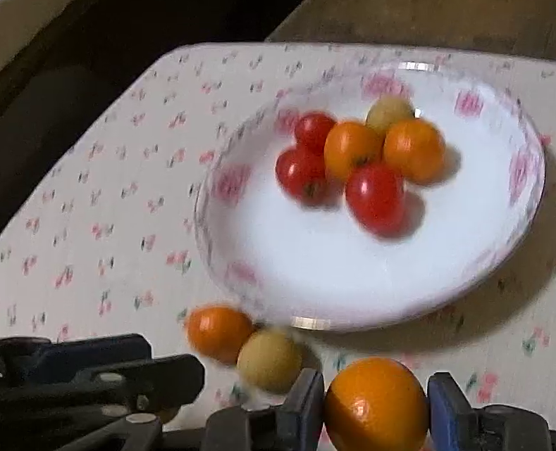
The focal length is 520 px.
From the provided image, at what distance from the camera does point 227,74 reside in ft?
1.449

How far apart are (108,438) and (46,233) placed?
34.0cm

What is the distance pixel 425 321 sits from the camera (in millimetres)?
239

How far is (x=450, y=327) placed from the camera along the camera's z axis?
0.232 metres

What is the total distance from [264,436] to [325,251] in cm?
18.2

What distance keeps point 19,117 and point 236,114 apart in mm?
230

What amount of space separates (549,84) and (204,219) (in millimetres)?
228

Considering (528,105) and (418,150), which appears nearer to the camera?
(418,150)

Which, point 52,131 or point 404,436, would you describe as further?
point 52,131

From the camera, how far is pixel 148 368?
0.564ft

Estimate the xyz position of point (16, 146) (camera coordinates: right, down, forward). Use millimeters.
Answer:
(-256, -78, 462)

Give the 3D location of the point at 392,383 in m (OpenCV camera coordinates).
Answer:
(0.029, 0.042, 0.131)

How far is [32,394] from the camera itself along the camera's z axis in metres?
0.127

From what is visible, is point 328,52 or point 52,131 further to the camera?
point 52,131

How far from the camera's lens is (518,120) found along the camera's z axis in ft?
0.833

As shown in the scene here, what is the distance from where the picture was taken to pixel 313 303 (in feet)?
0.830

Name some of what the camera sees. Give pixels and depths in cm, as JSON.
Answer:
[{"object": "orange", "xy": [375, 412], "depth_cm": 12.7}]

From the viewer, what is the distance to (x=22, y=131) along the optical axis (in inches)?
18.32
